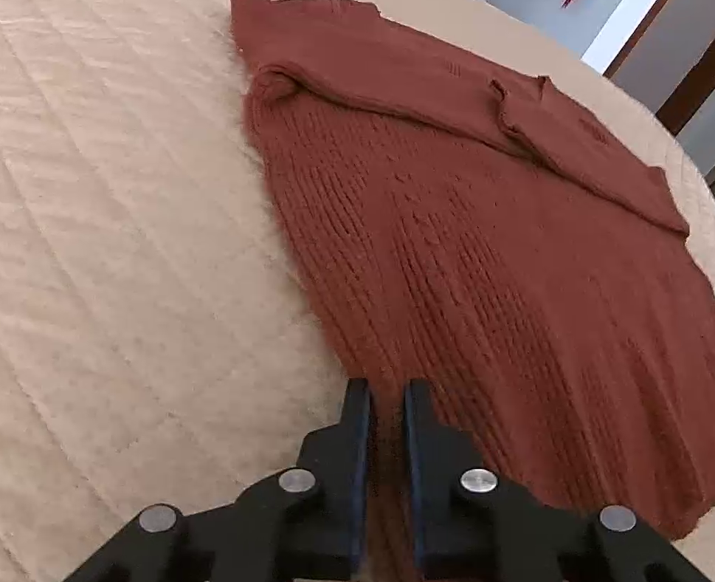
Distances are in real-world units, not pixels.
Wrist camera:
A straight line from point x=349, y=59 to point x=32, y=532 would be 26.0 centimeters long.
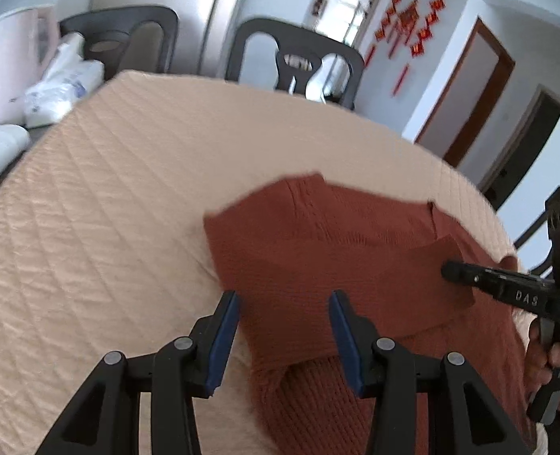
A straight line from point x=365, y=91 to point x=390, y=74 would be 51.4 centimeters long.
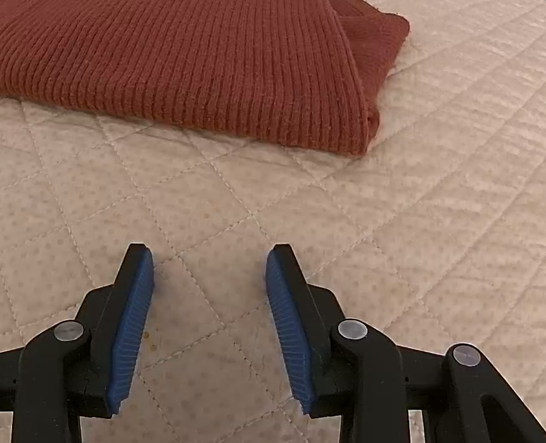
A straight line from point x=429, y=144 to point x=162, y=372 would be 14.5 centimeters long.
